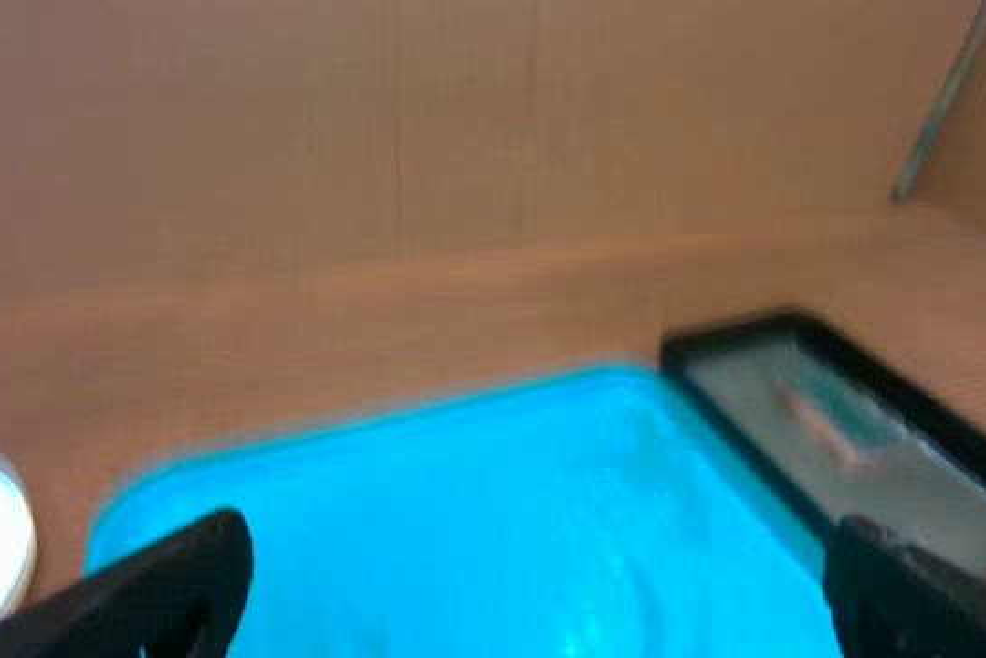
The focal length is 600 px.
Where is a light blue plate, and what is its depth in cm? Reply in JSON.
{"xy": [534, 520], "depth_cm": 37.7}
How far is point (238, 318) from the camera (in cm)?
50.4
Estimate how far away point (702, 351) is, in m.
0.532
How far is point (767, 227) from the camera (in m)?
0.775
